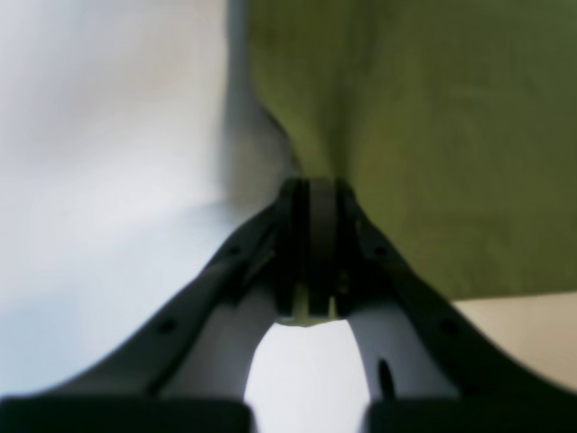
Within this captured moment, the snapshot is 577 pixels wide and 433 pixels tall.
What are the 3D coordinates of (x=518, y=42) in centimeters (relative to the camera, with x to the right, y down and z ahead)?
(11.2, -8.5, 15.0)

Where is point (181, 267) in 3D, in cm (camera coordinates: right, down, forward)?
(-4.3, 2.1, 13.5)

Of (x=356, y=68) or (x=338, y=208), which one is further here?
(x=356, y=68)

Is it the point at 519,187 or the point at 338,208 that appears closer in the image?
the point at 338,208

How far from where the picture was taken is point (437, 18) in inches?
5.67

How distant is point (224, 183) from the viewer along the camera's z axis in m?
0.138

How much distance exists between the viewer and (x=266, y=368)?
13.9cm

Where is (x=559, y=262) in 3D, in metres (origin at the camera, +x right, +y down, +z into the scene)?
(0.139, 0.023, 0.155)

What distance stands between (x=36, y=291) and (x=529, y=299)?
0.721 feet

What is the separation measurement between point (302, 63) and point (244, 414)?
12.7 cm

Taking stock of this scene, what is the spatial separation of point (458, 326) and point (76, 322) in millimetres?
134

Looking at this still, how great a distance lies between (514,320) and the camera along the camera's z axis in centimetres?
15.9

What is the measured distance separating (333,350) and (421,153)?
0.318ft

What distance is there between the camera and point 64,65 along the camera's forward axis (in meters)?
0.129

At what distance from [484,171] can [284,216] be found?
4.43 inches

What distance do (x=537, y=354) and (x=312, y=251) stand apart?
0.159 meters

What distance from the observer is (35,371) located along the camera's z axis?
0.128 meters

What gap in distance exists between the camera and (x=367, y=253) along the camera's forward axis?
8.4cm

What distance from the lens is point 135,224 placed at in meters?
0.133

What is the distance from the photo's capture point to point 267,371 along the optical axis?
139mm

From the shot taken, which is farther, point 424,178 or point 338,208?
point 424,178
